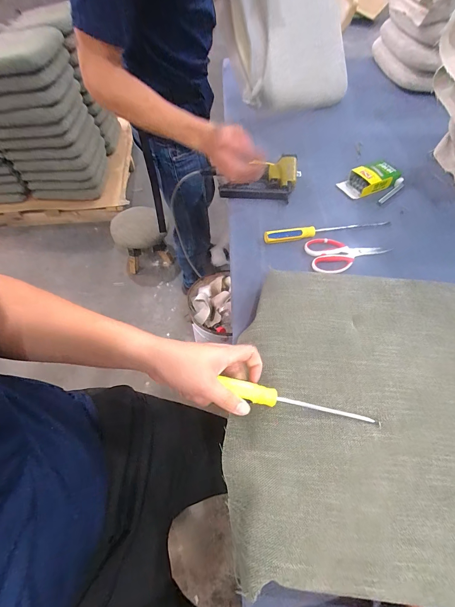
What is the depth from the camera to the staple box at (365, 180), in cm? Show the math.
Opposite edges: (339, 189), (398, 169)
True span across the line of sight ≈ 16.5 cm
Span in pixels = √((398 − 339)² + (189 − 169)²) = 62 px
Focal length ≈ 280 px
Depth = focal length × true span ÷ span in pixels = 280 × 16.5 ÷ 62 = 74.5 cm
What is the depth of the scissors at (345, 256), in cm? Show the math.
Opposite edges: (307, 241), (383, 254)
True span across the line of sight ≈ 16.9 cm
Span in pixels = √((383 − 307)² + (254 − 241)²) = 77 px
Depth = focal length × true span ÷ span in pixels = 280 × 16.9 ÷ 77 = 61.5 cm
